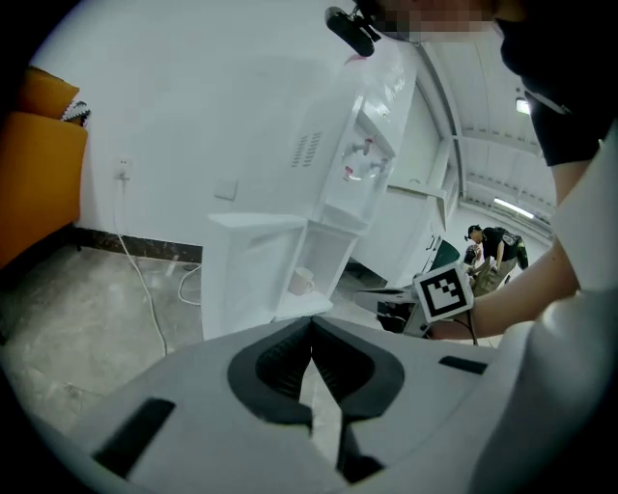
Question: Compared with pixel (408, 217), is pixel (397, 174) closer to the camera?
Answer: No.

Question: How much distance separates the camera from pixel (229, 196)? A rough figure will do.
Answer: 59 centimetres.

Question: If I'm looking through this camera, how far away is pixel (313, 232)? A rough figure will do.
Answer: 67 centimetres.

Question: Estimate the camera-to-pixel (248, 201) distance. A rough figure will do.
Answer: 64 centimetres.

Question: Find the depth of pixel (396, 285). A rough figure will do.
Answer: 78 centimetres.

